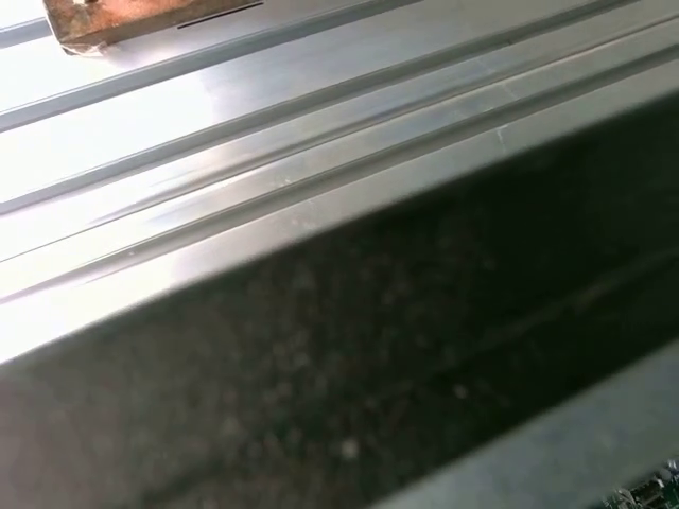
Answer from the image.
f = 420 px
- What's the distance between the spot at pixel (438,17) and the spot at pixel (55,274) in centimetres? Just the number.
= 22.8
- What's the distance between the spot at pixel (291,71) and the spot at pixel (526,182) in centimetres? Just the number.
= 12.7
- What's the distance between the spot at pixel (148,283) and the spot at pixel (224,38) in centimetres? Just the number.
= 12.6
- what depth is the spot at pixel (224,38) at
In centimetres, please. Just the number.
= 20.7
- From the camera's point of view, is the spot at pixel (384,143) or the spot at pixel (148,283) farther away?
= spot at pixel (384,143)
